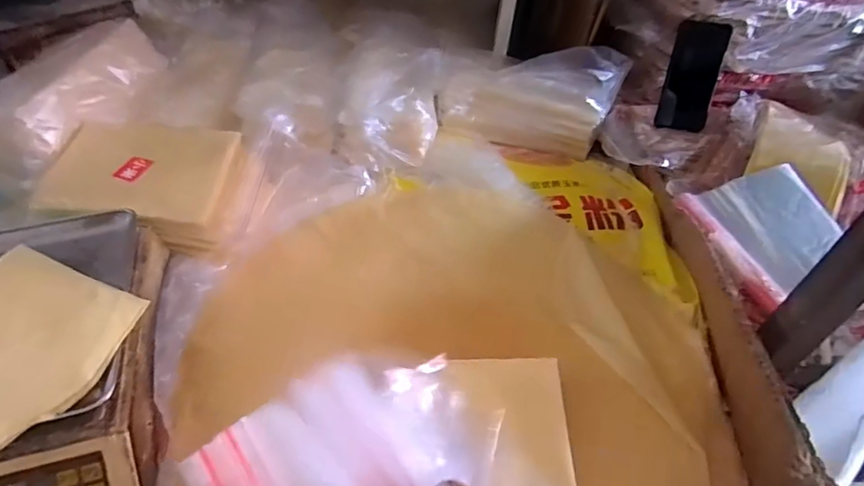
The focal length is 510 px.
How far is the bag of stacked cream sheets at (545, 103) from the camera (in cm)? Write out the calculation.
Edge pixels: (450, 78), (610, 109)
Real span parallel to the image plane ≈ 26.9 cm
Span in pixels = √((610 - 450)² + (109 - 78)²) = 163 px
Depth = focal length · real span / span in pixels = 510 · 26.9 / 163 = 84.2 cm
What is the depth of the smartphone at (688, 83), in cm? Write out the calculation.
Edge pixels: (707, 21), (679, 130)
Real span parallel to the image plane ≈ 17.2 cm
Span in pixels = √((707 - 679)² + (130 - 21)²) = 113 px
Depth = focal length · real span / span in pixels = 510 · 17.2 / 113 = 77.6 cm
